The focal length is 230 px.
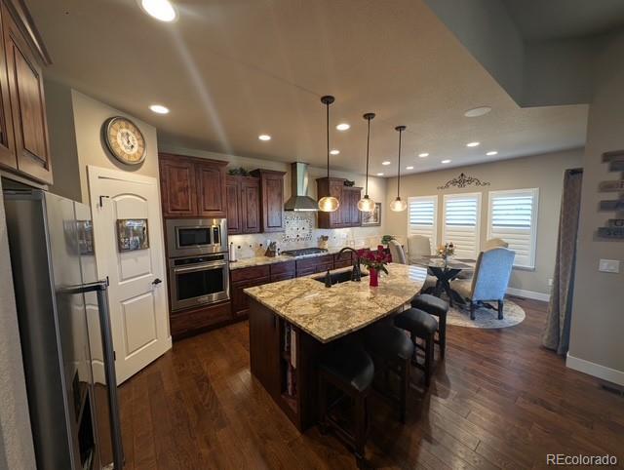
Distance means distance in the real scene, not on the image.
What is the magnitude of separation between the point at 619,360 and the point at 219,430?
3599mm

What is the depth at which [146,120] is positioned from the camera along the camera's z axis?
2.47 meters

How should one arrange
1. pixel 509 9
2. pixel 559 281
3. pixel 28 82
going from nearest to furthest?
pixel 28 82 → pixel 509 9 → pixel 559 281

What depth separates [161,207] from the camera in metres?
2.78

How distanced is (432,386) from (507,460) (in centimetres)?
68

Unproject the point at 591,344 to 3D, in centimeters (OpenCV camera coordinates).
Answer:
(276, 108, 232)

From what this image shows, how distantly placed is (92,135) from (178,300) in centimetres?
196

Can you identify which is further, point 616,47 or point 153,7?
point 616,47

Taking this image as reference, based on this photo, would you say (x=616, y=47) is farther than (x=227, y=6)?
Yes

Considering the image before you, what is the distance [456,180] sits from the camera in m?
5.19

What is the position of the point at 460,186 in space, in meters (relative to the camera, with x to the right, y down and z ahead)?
(3.25, -1.05, 5.13)

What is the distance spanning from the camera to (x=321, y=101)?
2105 mm

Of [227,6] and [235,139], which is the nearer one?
[227,6]

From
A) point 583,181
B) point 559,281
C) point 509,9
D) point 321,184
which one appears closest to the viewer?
point 509,9

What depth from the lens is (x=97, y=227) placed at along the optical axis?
6.80 ft

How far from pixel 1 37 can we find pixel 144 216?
1.82m

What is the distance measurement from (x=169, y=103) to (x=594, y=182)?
4019 millimetres

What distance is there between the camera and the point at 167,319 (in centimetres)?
281

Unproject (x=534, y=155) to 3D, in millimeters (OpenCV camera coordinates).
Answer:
(3963, -1414, 4180)

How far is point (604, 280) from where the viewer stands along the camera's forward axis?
2223 mm

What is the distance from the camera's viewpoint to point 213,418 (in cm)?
188

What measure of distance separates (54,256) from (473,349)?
362 cm

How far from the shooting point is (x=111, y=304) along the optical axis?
217cm
